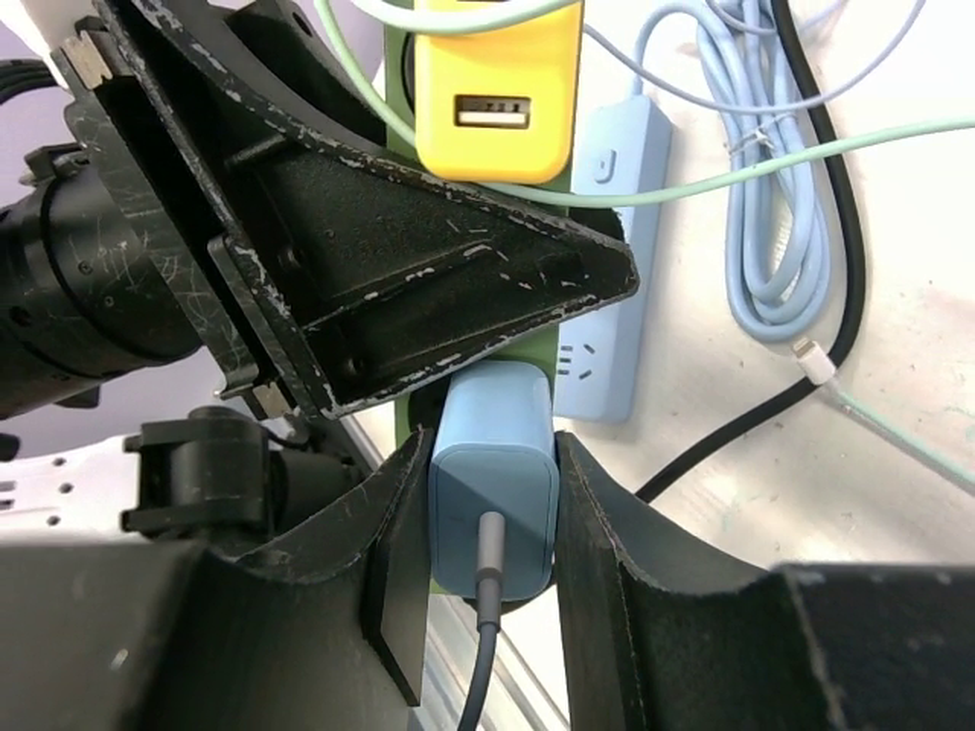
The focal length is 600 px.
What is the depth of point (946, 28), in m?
0.244
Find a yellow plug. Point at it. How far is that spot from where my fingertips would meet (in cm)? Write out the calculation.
Where the fingertips would meet: at (494, 447), depth ≈ 14.9 cm
Yellow plug: at (495, 90), depth ≈ 9.1 cm
Forward = object depth − fingertip depth = 9.1 − 14.9 = -5.8 cm
Right of the fingertips ≈ 0.1 cm
Down from the fingertips ≈ -6.1 cm
Total distance = √(forward² + right² + down²) = √((-5.8)² + 0.1² + (-6.1)²) = 8.4 cm
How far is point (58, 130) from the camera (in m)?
0.481
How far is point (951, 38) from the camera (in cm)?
24.2
